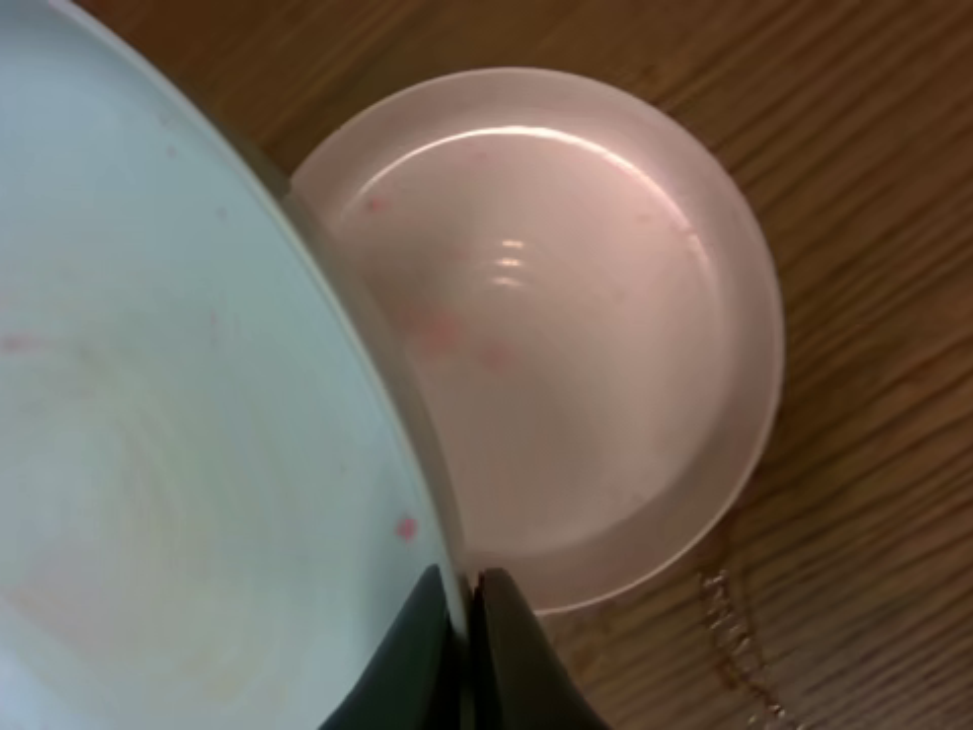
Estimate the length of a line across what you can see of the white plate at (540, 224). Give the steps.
Real span ~ 18.0 cm
Edges: (462, 75), (685, 548)
Apparent span = sqrt((685 - 462)**2 + (548 - 75)**2) = 523 px
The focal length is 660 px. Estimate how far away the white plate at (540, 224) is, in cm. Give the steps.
Depth = focal length * real span / apparent span = 660 * 18.0 / 523 = 22.7 cm
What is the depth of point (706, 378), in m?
0.23
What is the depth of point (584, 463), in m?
0.24
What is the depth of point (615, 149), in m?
0.22
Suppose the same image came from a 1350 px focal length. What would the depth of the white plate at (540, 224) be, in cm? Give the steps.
Depth = focal length * real span / apparent span = 1350 * 18.0 / 523 = 46.5 cm
